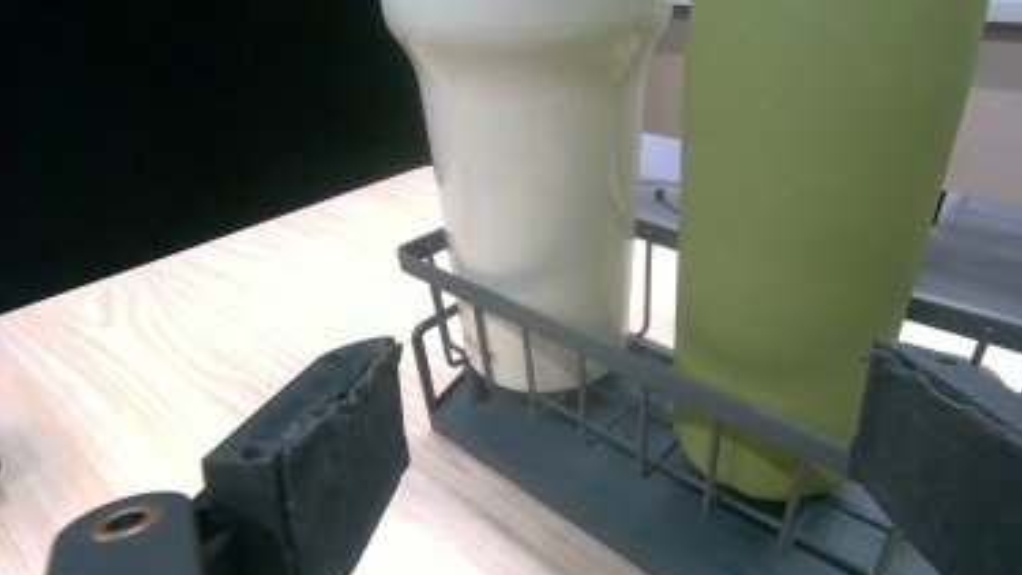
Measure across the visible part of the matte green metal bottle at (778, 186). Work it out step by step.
Actual size ~ 6.4 cm
Endpoints: (685, 163), (928, 224)
Size in pixels = sqrt((928 - 685)**2 + (224 - 163)**2) = 251 px
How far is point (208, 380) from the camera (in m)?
0.349
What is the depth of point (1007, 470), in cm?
6.9
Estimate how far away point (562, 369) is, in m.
0.246
